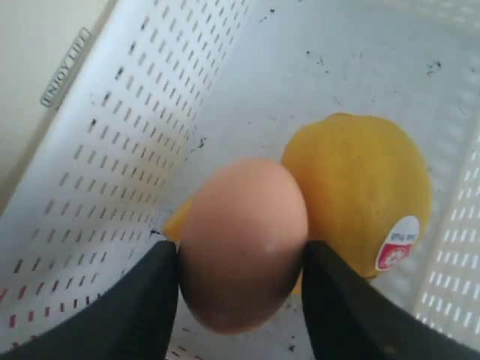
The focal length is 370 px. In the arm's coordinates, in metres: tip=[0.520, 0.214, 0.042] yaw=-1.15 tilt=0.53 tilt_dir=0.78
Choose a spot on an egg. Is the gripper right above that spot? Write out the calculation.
Egg: at (244, 218)
Going straight down, the gripper lands at: (236, 263)
Error right in the picture ~ 0.006 m
Error up in the picture ~ 0.015 m
Picture right, in the arm's axes = (cos(yaw), sin(yaw)) = (cos(-1.15), sin(-1.15)) = (0.408, -0.913)
Picture up, in the arm's axes = (-sin(yaw), cos(yaw)) = (0.913, 0.408)
Move = error right * picture right + error up * picture up = 0.006 * (0.408, -0.913) + 0.015 * (0.913, 0.408) = (0.016, 0.001) m
Target = tip + move = (0.520, 0.214) + (0.016, 0.001) = (0.536, 0.215) m
Distance to move = sqrt(0.016**2 + 0.001**2) = 0.016 m
Lined up (within 0.02 m)? 0.016 < 0.02, so yes
